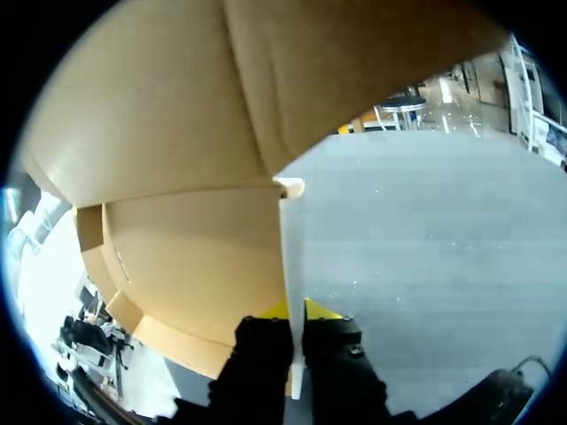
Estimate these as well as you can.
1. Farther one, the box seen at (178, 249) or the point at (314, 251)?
The point at (314, 251) is the farther one.
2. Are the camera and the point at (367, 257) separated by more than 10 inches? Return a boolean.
False
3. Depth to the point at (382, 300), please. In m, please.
Depth: 0.152 metres.
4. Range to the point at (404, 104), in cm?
The point at (404, 104) sits about 90.4 centimetres away.
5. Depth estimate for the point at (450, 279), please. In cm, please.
It's about 12.7 centimetres away.
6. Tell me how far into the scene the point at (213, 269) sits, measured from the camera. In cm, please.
About 11.1 centimetres.
